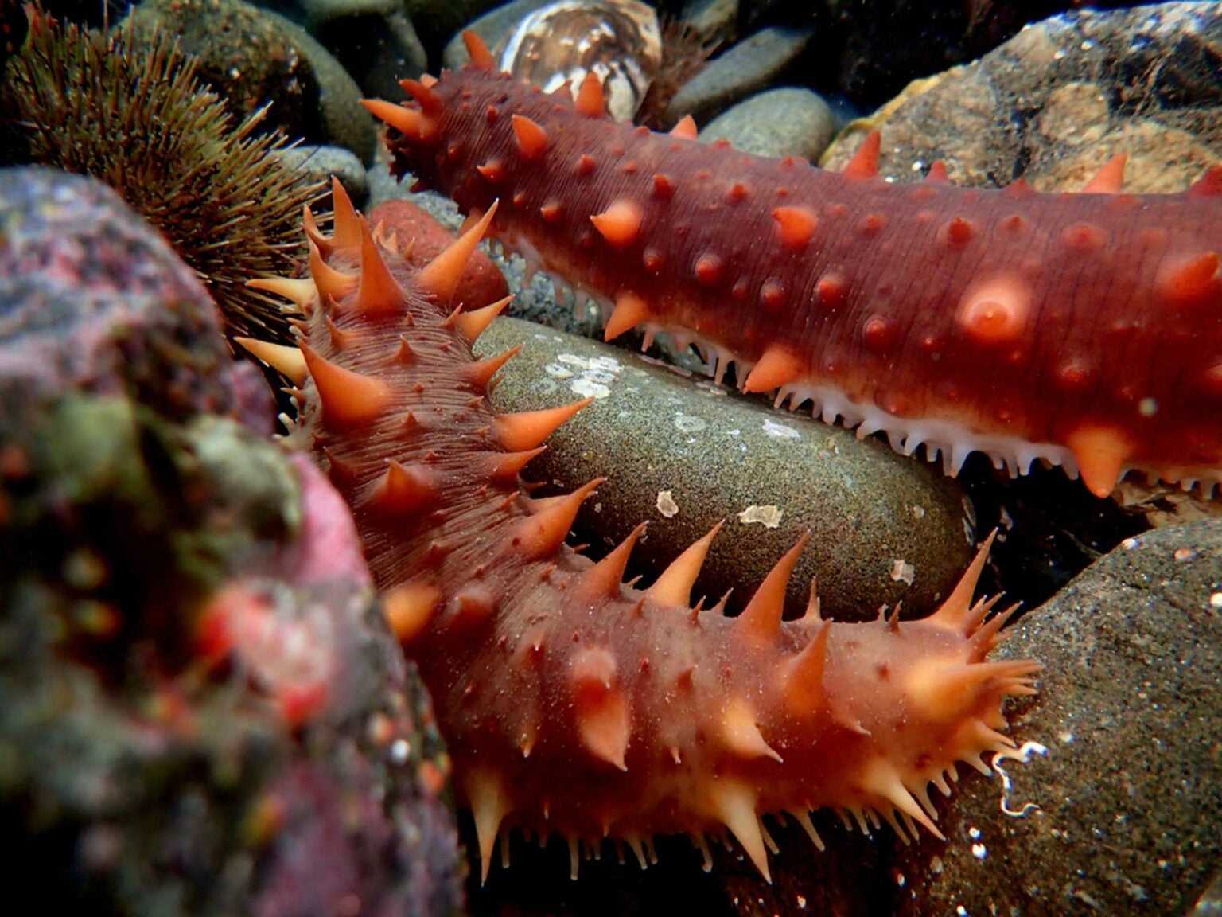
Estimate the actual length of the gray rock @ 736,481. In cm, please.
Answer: 16.3 cm or so.
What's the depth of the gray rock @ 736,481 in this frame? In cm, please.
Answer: Its depth is about 25.7 cm.
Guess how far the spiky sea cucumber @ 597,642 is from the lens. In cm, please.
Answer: It's about 18.9 cm away.
